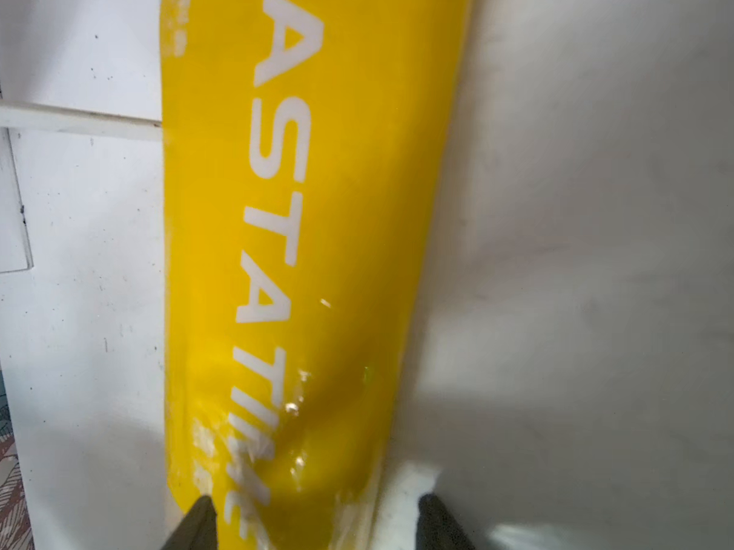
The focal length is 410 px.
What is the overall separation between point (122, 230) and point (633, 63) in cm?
20.1

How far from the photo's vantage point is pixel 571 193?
0.073m

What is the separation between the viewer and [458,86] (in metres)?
0.083

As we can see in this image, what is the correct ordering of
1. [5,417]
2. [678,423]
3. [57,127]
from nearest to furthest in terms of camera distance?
[678,423] < [57,127] < [5,417]

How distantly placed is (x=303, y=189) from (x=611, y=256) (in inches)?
2.09

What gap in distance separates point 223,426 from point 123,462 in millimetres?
184

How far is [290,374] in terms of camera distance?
8.5cm

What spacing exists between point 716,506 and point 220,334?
9.3cm

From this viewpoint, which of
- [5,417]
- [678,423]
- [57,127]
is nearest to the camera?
[678,423]

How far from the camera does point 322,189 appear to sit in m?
0.076

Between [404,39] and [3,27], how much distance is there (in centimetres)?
37.7

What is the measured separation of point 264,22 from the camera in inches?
3.04

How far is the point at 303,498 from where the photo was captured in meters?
0.091

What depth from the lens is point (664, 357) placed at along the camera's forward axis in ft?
0.225

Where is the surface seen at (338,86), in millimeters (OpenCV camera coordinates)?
(-5, -31, 72)

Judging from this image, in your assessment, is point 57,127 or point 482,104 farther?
point 57,127

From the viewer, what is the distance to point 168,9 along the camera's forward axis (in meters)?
0.097

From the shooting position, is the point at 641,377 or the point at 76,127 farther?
the point at 76,127

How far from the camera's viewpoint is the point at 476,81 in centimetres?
8.0

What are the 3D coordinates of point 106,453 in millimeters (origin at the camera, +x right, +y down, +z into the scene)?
(-171, 110, 246)

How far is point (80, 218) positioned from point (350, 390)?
22.2cm

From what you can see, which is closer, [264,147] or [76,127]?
[264,147]

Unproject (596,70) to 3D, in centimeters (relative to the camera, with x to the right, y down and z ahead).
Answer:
(3.5, -3.0, 6.9)
